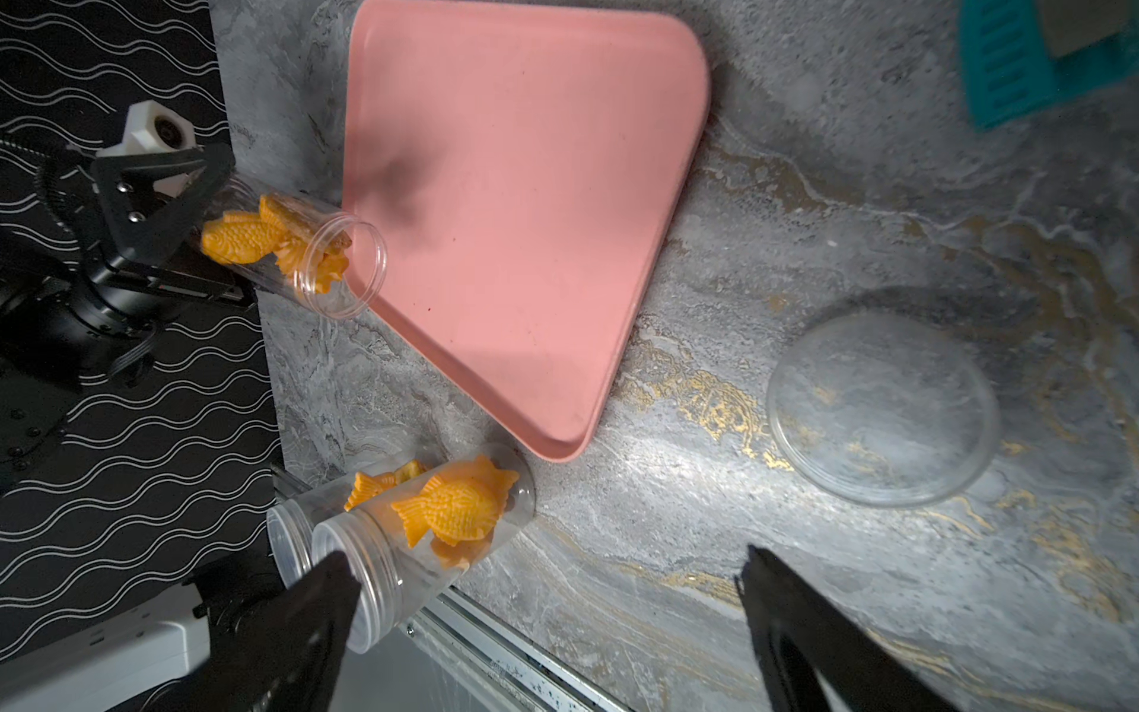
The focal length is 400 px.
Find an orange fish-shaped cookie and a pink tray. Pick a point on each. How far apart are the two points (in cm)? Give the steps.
Orange fish-shaped cookie: at (457, 505), depth ≈ 24.3 cm
Pink tray: at (524, 129), depth ≈ 23.5 cm
Difference in the image plane ≈ 21.4 cm
Depth difference = 24.3 − 23.5 = 0.8 cm
Total distance = √(difference in the image plane² + depth difference²) = √(21.4² + 0.8²) = 21.4 cm
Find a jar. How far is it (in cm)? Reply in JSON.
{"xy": [405, 574], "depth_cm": 20.6}
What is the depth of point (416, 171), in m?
0.307
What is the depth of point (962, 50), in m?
0.118
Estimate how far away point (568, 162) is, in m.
0.220
